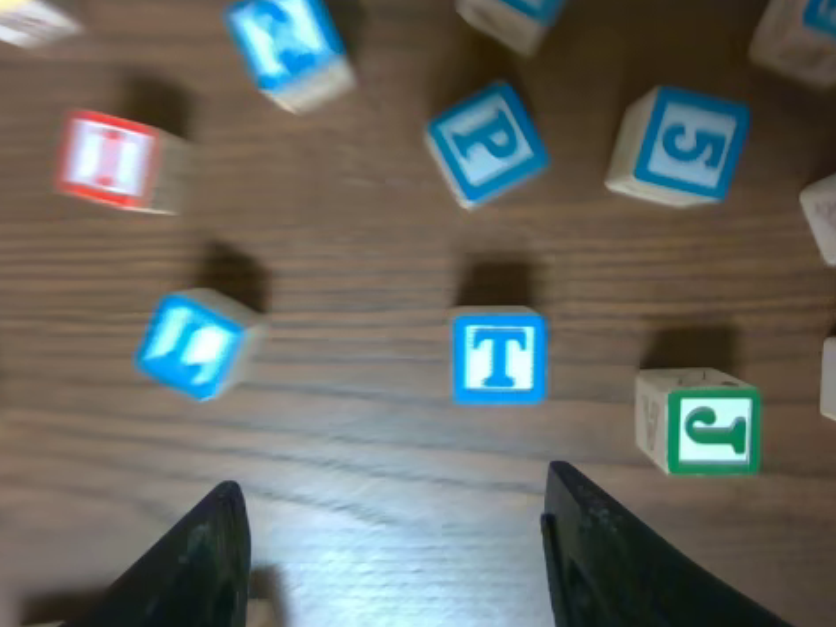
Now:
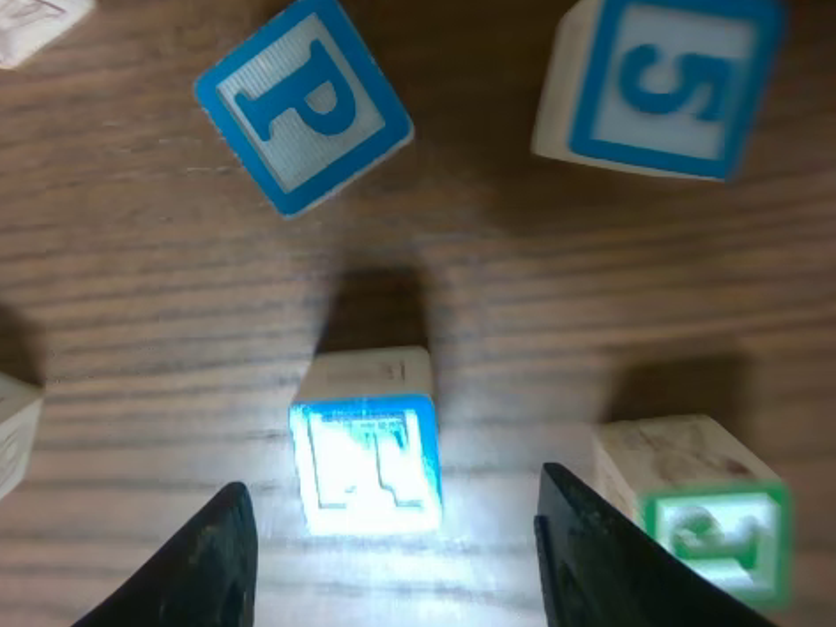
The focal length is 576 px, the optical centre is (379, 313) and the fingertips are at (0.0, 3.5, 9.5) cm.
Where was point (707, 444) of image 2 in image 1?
[713, 377]
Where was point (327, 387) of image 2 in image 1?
[474, 314]
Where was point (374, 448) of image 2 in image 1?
[505, 349]
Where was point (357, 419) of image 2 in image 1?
[495, 331]
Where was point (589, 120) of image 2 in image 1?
[646, 161]
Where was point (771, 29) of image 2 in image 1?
[745, 120]
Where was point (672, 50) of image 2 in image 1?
[692, 127]
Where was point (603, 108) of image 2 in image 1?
[654, 154]
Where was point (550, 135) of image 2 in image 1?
[619, 172]
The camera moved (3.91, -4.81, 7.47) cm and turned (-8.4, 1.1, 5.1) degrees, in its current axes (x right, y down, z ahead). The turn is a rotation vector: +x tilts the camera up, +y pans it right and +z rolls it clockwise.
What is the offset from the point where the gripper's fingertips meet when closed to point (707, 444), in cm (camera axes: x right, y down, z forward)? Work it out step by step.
Match in image 1: (713, 377)
Lens distortion: small
Without the rotation = (713, 377) rotated by (8.4, -1.1, -5.1) degrees = (698, 263)
Shift in y = 263 − 444 = -181 px
Pixels from centre = 263 − 313 = -50 px
Depth = (focal length × move down − pixels from centre × move ahead) ÷ shift = (576 × (-4.81) − (-50) × 7.47) ÷ (-181) = (-2770.56 − (-373.5)) ÷ (-181) = -2397.06 ÷ (-181) = 13.2 cm
Right of the camera = (x − centre x) × depth ÷ focal length = (707 − 379) × 13.2 ÷ 576 = 7.5 cm
Down from the camera = (y − centre y) × depth ÷ focal length = (444 − 313) × 13.2 ÷ 576 = 3.0 cm
From the fingertips = (right, down, depth) − fingertips = (7.5, 3.0, 13.2) − (0.0, 3.5, 9.5) = (7.5, -0.5, 3.7) cm
If I closed now, would that point be between the fingertips? no
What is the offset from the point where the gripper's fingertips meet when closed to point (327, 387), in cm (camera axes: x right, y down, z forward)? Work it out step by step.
Match in image 1: (474, 314)
Lens distortion: small
Without the rotation = (474, 314) rotated by (8.4, -1.1, -5.1) degrees = (460, 221)
Shift in y = 221 − 387 = -166 px
Pixels from centre = 221 − 313 = -92 px
Depth = (focal length × move down − pixels from centre × move ahead) ÷ shift = (576 × (-4.81) − (-92) × 7.47) ÷ (-166) = (-2770.56 − (-687.24)) ÷ (-166) = -2083.32 ÷ (-166) = 12.6 cm
Right of the camera = (x − centre x) × depth ÷ focal length = (327 − 379) × 12.6 ÷ 576 = -1.1 cm
Down from the camera = (y − centre y) × depth ÷ focal length = (387 − 313) × 12.6 ÷ 576 = 1.6 cm
From the fingertips = (right, down, depth) − fingertips = (-1.1, 1.6, 12.6) − (0.0, 3.5, 9.5) = (-1.1, -1.9, 3.1) cm
If I closed now, would that point be between the fingertips? no
